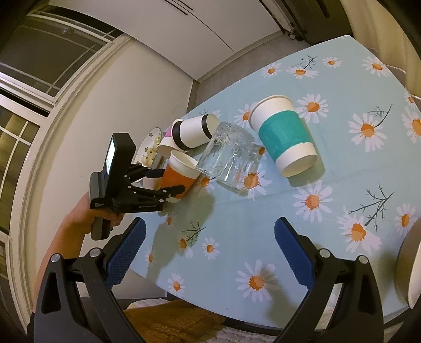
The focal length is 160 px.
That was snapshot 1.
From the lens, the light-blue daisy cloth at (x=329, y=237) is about fourteen centimetres away.
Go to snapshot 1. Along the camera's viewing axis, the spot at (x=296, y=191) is nineteen centimetres out.
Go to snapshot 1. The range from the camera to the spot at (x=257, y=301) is seventeen centimetres.
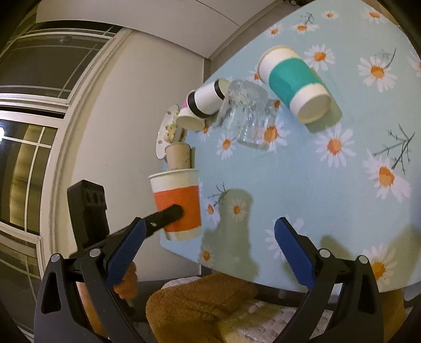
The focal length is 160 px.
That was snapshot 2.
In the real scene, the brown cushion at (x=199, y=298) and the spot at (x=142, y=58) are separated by one hundred forty-seven centimetres, point to point.
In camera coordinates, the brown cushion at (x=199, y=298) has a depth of thirty-five centimetres.
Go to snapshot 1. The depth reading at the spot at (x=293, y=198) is nineteen centimetres.
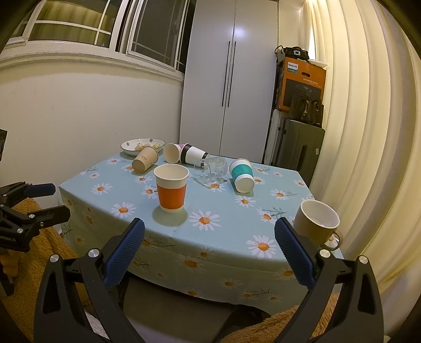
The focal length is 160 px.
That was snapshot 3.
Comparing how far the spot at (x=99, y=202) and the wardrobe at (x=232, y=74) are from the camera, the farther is the wardrobe at (x=232, y=74).
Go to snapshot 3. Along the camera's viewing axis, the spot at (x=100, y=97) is sixty-eight centimetres out.
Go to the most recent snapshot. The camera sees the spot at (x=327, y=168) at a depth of one hundred four centimetres.
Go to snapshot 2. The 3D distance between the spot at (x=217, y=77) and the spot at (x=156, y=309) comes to sixty-four centimetres.
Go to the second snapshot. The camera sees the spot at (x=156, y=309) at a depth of twenty-nine centimetres.
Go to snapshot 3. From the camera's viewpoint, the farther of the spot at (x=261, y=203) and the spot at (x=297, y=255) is the spot at (x=261, y=203).
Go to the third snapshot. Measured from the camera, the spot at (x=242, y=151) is one hundred eighty centimetres away.
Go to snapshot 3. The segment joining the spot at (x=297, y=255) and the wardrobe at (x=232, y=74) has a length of one hundred eighty-one centimetres.
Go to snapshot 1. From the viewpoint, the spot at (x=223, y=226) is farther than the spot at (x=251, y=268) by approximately six centimetres.
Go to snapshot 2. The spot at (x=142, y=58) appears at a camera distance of ninety-four centimetres.
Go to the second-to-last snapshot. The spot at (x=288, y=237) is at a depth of nine centimetres.
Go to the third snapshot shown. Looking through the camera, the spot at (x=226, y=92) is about one hundred fifty-eight centimetres away.
